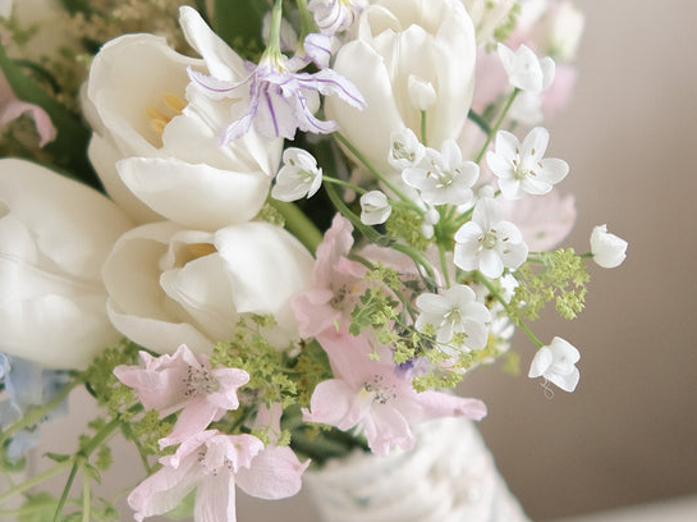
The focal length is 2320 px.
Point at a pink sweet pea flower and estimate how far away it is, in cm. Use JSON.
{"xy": [218, 484], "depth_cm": 54.0}
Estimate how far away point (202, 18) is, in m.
0.583
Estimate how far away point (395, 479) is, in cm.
67.2
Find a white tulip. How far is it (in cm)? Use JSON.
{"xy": [23, 260], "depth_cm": 55.4}
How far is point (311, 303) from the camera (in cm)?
54.5
